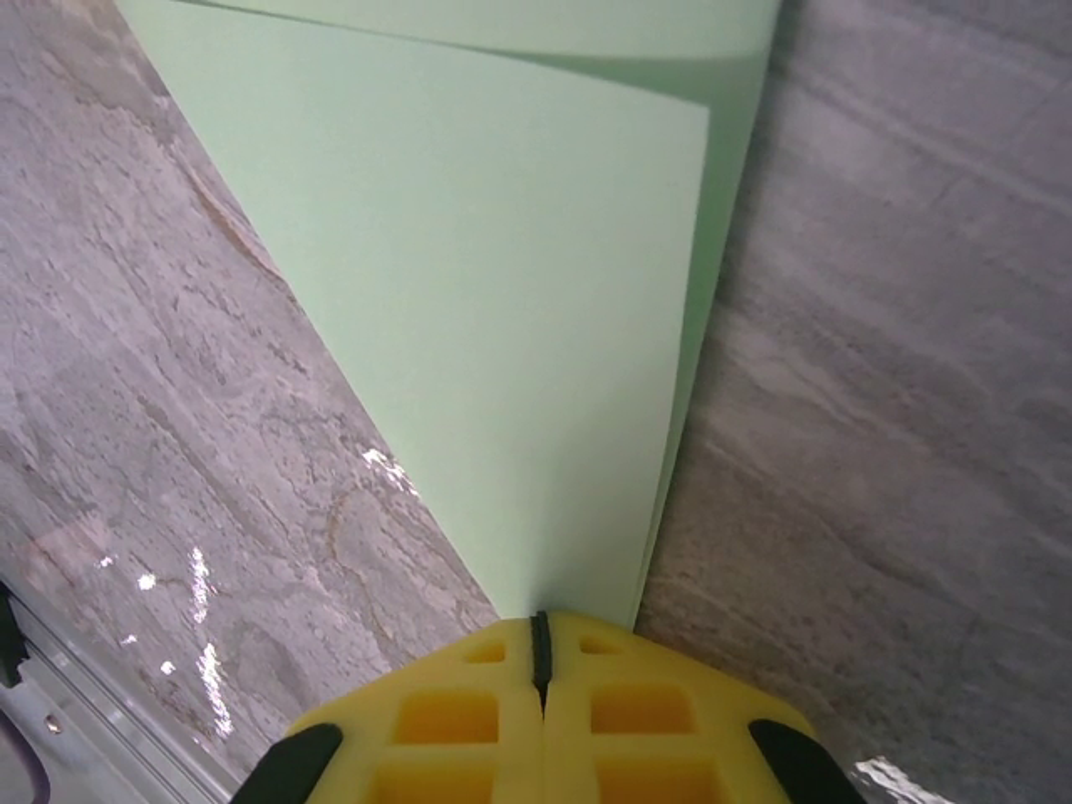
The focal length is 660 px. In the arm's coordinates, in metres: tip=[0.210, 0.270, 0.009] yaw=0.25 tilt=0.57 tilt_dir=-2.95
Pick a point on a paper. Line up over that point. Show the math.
Paper: at (474, 218)
Spot straight below the gripper: (552, 642)
Gap right in the image ≈ -0.008 m
Gap up in the image ≈ 0.060 m
Image right, in the arm's axes = (cos(yaw), sin(yaw)) = (cos(0.25), sin(0.25)) = (0.969, 0.247)
Image up, in the arm's axes = (-sin(yaw), cos(yaw)) = (-0.247, 0.969)
Move = gap right * image right + gap up * image up = -0.008 * (0.969, 0.247) + 0.060 * (-0.247, 0.969) = (-0.023, 0.056) m
Target = tip + move = (0.210, 0.270) + (-0.023, 0.056) = (0.187, 0.326) m
Distance to move = sqrt((-0.023)^2 + 0.056^2) = 0.061 m
Lined up to begin with (within 0.02 m)? 0.061 >= 0.02, so no
